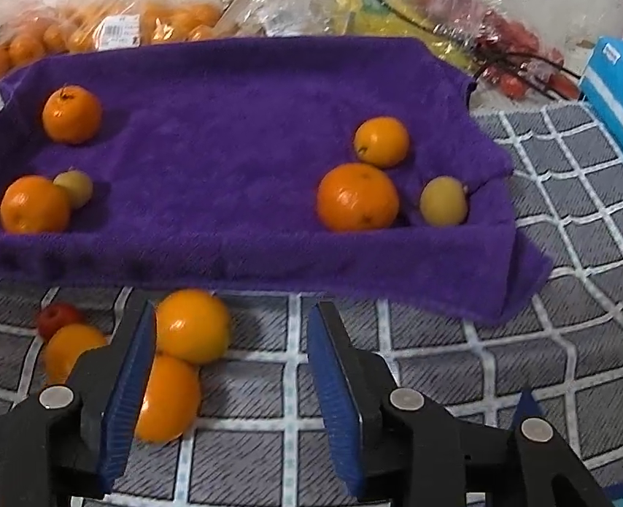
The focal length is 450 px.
Q: Is the distance from the camera to the spot at pixel (473, 183) greater than the distance to the purple towel @ (223, 141)?
A: Nope
Q: how far the purple towel @ (223, 141) from the spot at pixel (478, 329)
Use inches. Round it. Digits only.
A: 8
Q: how far is it the spot at pixel (254, 431) to the spot at pixel (473, 183)
Use inches. Round it. Digits only.
A: 7
Q: whats closer to the camera the spot at pixel (517, 0) or the spot at pixel (130, 250)
A: spot at pixel (130, 250)
Q: How far does the camera sit from the spot at pixel (254, 431) (inches)? Round it. Digits only.
A: 7
Q: Depth reading at the spot at pixel (75, 247) (inches)? Round it. Digits only.
A: 8
Q: How far does the spot at pixel (160, 288) lie from the point of view of this shot (inches)? Round it. Digits only.
A: 8
